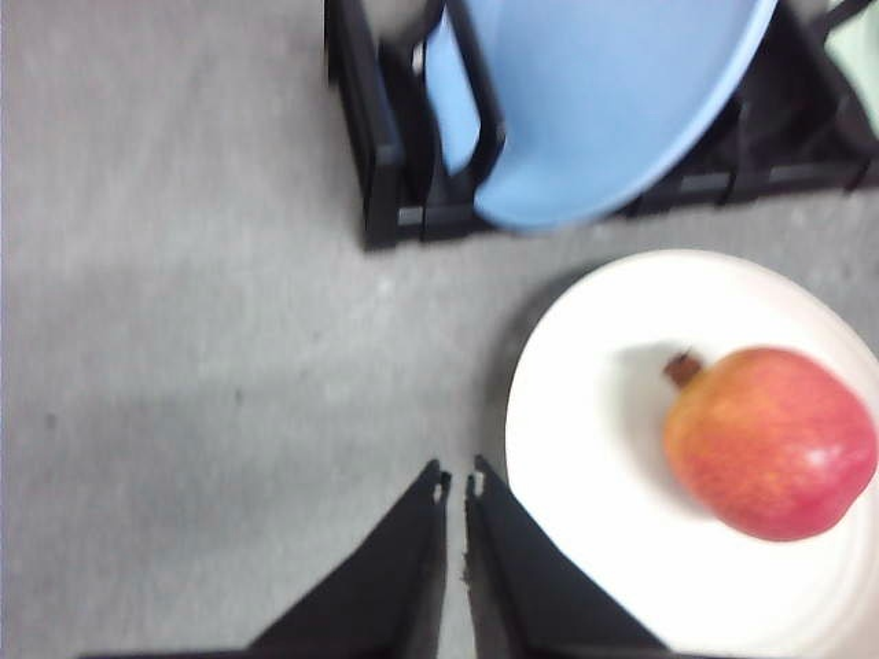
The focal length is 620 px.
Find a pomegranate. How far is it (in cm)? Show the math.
Pixel: (771, 442)
Edge pixels: (770, 346), (770, 541)
Size in pixels = 541 - 346 = 195 px
True size ≈ 7.7 cm
Depth = focal length * true size / size in pixels = 620 * 7.7 / 195 = 24.5 cm
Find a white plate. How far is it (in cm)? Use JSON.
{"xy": [592, 453], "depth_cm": 29.4}
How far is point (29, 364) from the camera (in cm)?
26.5
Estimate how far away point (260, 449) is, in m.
0.27
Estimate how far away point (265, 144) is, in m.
0.33
